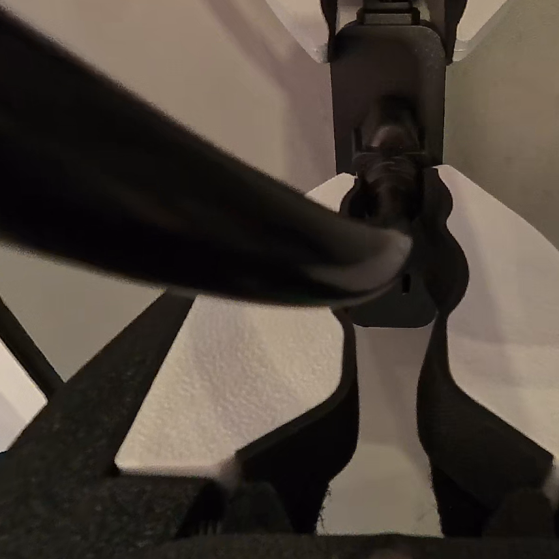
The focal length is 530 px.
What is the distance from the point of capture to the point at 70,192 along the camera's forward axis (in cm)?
3.4

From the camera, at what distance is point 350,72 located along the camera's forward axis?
161 millimetres

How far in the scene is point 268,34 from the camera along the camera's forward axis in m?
0.19

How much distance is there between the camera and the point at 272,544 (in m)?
0.06

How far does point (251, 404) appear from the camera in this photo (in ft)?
0.25

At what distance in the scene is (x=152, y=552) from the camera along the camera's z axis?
6.0 cm

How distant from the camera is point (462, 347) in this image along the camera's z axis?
0.251 ft

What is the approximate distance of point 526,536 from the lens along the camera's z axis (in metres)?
0.06
